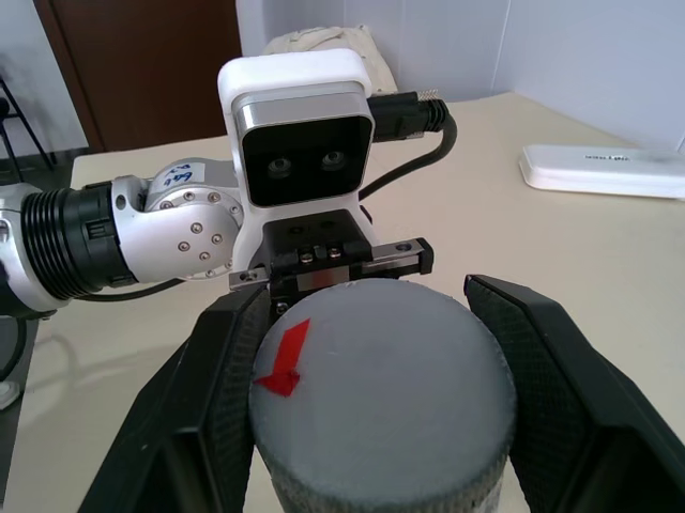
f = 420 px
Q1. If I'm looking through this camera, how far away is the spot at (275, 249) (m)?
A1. 0.149 meters

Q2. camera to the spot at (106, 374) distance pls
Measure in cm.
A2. 30.3 centimeters

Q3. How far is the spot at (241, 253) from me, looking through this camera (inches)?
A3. 6.7 inches

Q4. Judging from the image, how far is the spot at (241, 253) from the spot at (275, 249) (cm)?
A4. 2.8 centimeters

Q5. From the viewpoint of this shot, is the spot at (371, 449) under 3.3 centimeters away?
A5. Nope

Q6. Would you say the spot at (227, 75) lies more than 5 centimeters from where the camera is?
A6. Yep

